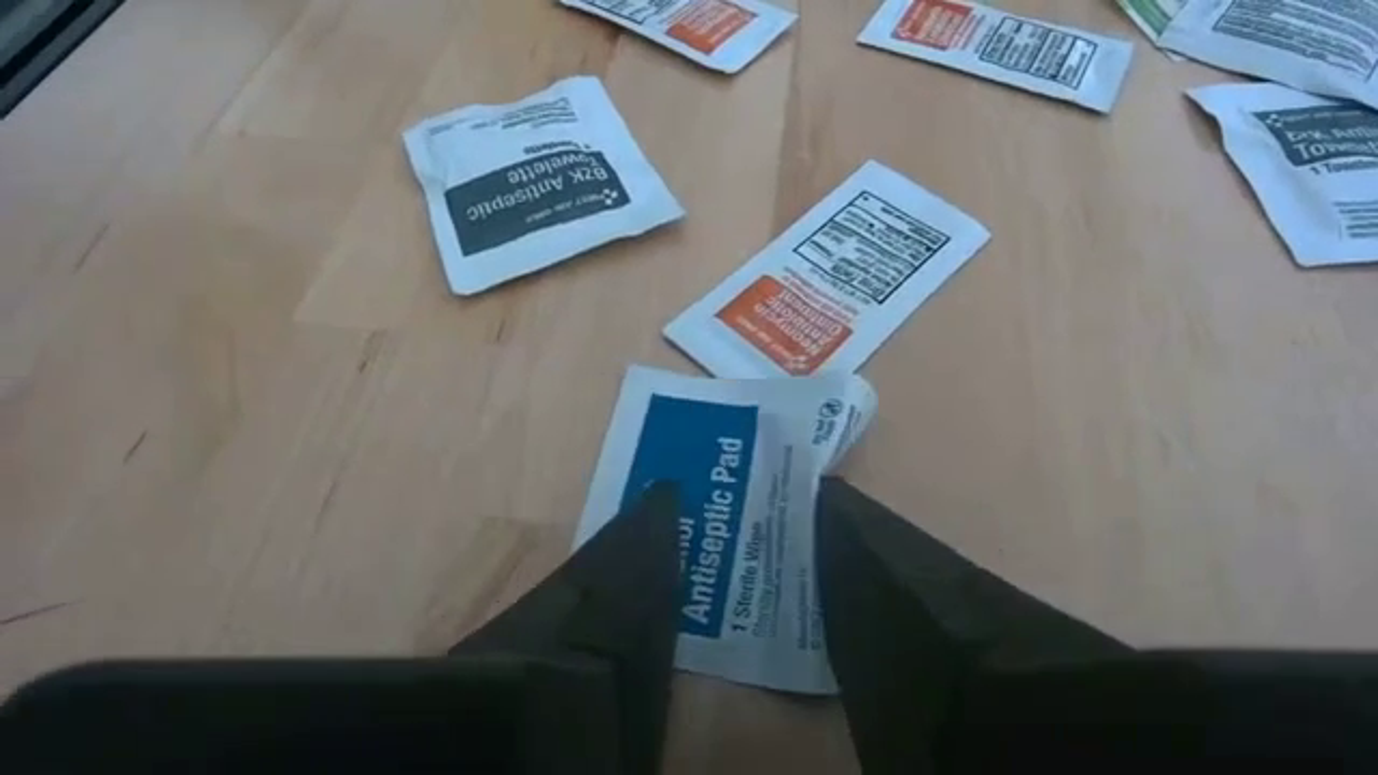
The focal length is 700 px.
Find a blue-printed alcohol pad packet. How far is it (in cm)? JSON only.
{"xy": [743, 440], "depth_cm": 11.9}
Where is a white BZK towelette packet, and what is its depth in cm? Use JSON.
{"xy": [1299, 136], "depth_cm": 15.1}
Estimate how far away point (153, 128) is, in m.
0.166
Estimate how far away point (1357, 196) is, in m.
0.142
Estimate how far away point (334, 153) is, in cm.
15.9
